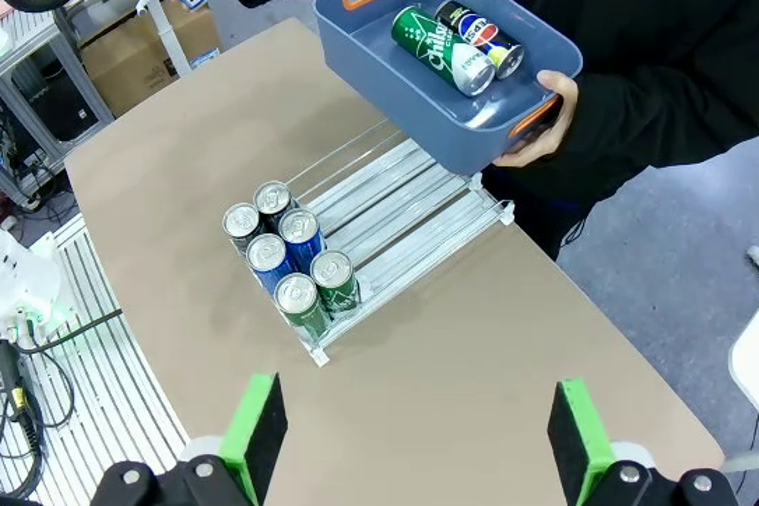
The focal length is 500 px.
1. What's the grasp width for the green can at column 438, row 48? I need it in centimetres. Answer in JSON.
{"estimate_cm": 4.8}
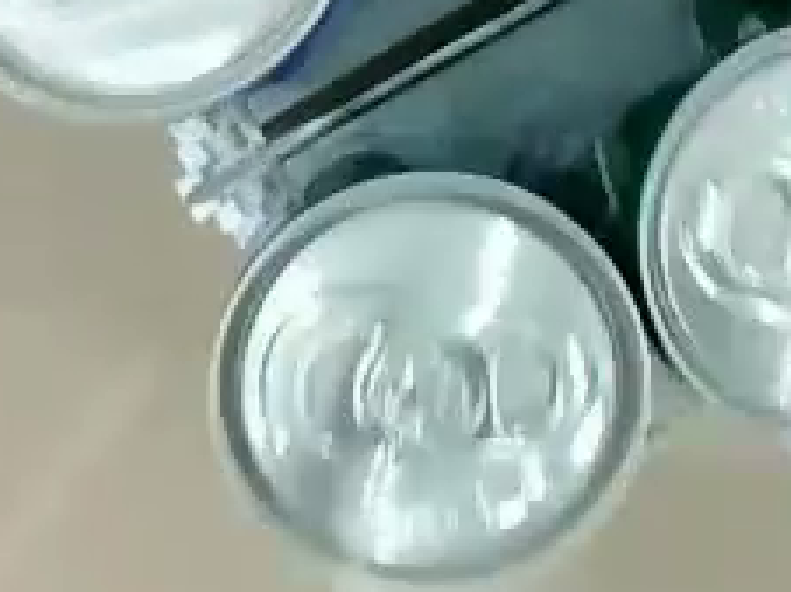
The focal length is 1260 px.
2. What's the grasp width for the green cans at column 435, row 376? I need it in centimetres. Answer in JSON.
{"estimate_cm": 5.1}
